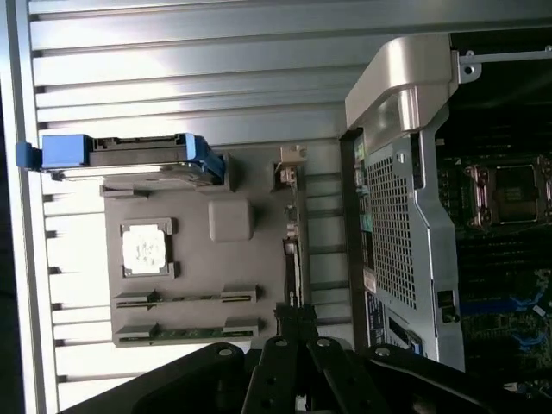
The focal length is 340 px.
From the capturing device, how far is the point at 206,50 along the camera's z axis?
37.4 cm

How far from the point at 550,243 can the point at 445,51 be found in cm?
27.6

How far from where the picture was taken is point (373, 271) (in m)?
0.324

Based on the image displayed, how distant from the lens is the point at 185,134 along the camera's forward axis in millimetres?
220

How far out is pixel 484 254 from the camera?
357mm

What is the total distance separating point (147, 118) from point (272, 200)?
0.543 feet

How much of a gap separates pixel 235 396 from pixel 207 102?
33.3 cm

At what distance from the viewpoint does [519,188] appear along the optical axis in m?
0.356

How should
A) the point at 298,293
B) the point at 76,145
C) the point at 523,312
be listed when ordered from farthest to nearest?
the point at 523,312 > the point at 298,293 > the point at 76,145

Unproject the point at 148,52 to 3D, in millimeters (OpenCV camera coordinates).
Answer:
(-140, -176, 373)

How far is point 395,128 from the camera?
0.241m

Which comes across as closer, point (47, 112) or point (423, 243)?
point (423, 243)

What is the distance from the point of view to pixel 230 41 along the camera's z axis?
0.375 metres

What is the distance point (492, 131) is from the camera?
0.357 m

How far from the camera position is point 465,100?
33.7 cm

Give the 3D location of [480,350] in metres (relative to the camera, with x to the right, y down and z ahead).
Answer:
(0.219, 0.148, 0.357)

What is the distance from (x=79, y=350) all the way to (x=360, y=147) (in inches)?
14.59

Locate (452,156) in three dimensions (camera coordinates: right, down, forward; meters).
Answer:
(0.188, -0.058, 0.357)

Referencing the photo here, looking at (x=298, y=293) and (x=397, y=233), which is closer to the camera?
(x=397, y=233)

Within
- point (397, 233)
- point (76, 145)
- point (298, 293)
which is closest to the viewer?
point (76, 145)

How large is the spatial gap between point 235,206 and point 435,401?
0.546ft

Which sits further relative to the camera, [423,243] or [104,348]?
[104,348]
